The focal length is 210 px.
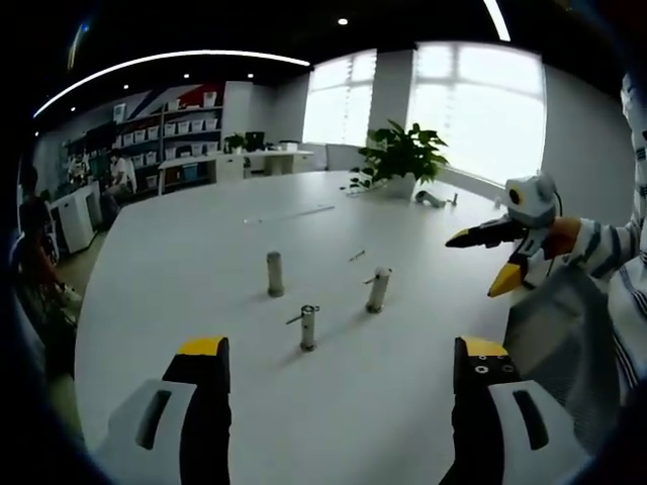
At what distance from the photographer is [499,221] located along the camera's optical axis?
0.269 m

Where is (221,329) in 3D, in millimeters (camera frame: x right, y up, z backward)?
(-147, -105, -228)

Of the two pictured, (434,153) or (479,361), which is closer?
(479,361)

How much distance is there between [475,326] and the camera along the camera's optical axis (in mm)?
269

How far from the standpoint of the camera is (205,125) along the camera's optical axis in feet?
11.756

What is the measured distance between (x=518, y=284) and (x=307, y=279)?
0.997 ft

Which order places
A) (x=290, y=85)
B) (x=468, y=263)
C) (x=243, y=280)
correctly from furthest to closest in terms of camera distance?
(x=290, y=85), (x=468, y=263), (x=243, y=280)

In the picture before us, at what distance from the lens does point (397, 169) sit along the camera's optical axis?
84.3 centimetres

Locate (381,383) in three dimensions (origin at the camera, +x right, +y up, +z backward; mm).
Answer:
(47, -147, -194)

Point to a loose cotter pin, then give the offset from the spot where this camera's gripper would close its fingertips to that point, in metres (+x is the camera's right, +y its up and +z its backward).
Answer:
(357, 257), offset (0.036, 0.038, -0.310)

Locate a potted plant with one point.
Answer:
(399,156)

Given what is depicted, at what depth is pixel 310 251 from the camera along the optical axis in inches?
16.90

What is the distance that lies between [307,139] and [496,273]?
4.369 meters

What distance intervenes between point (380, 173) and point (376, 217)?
1.058 ft

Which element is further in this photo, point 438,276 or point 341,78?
point 341,78

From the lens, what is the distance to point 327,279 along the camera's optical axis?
35.3 cm

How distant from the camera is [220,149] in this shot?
4147 mm

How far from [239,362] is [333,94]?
4.208 m

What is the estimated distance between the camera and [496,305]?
0.315 meters
